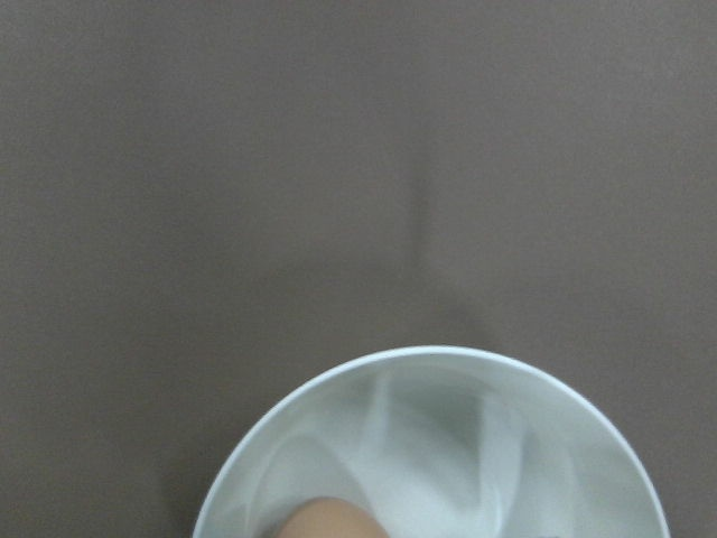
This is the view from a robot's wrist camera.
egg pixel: (x=326, y=520)
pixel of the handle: handle not visible
